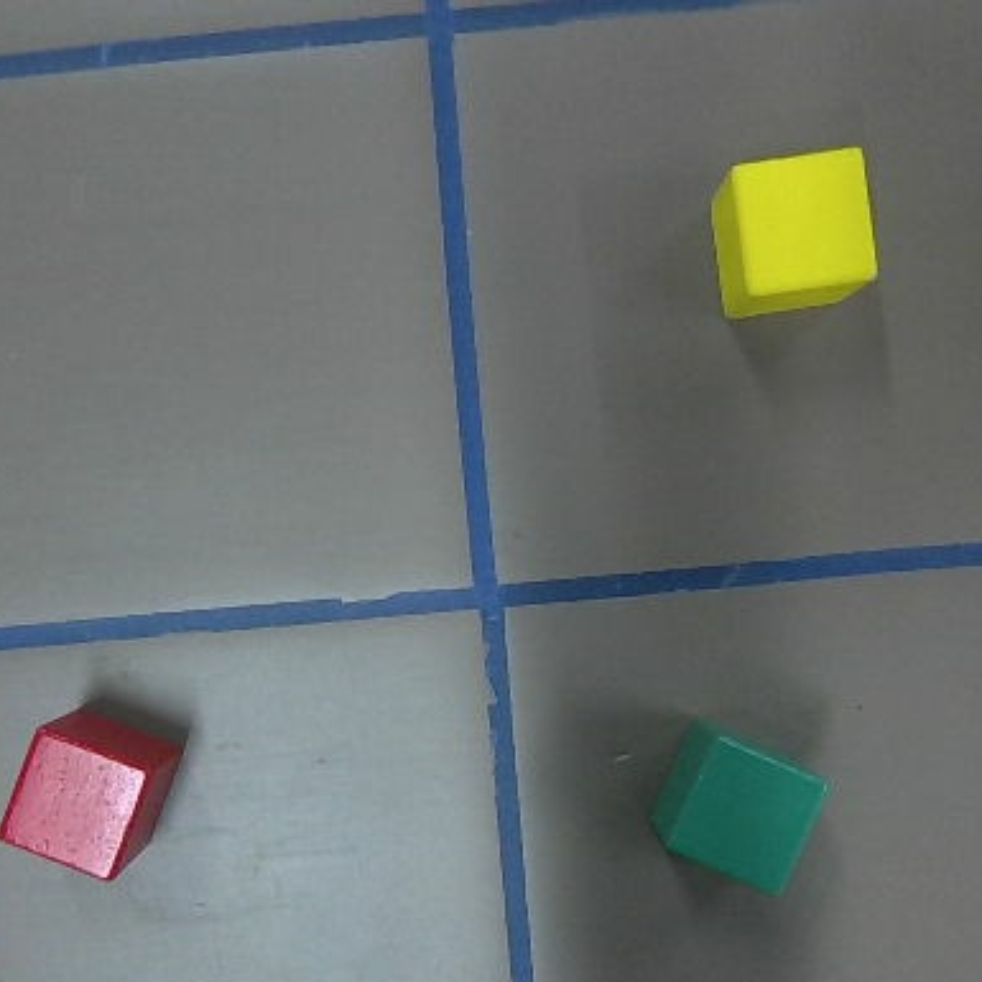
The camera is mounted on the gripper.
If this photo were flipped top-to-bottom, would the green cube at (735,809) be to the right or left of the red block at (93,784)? right
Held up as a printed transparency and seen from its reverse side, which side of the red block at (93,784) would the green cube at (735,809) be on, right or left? left
